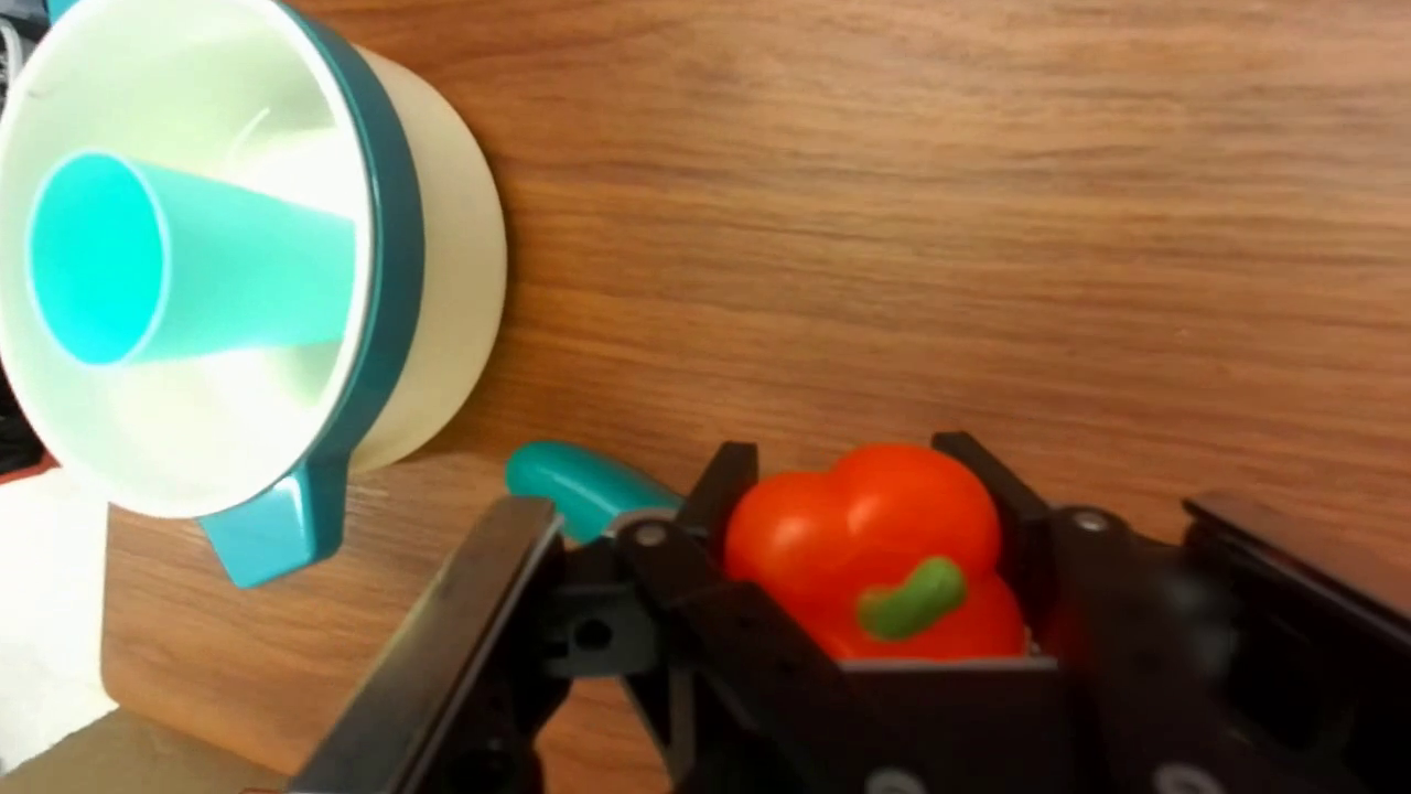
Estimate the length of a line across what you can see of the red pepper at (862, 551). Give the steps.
Actual size: about 4.4 cm
Edges: (725, 551), (998, 551)
Size in pixels = 998 - 725 = 273 px
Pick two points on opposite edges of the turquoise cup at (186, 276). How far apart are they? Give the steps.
Actual size: about 4.3 cm
Edges: (166, 360), (210, 180)
Size in pixels = sqrt((210 - 166)^2 + (360 - 180)^2) = 185 px
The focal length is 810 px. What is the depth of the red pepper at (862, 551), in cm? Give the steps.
Depth = focal length * actual size / size in pixels = 810 * 4.4 / 273 = 13.1 cm
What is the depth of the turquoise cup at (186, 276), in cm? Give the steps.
Depth = focal length * actual size / size in pixels = 810 * 4.3 / 185 = 18.8 cm
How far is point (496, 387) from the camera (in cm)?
23.3
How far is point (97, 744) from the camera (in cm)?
28.4
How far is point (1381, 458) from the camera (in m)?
0.159
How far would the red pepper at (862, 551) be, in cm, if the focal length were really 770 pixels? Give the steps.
Depth = focal length * actual size / size in pixels = 770 * 4.4 / 273 = 12.4 cm
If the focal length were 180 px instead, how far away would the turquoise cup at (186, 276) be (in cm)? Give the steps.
Depth = focal length * actual size / size in pixels = 180 * 4.3 / 185 = 4.2 cm
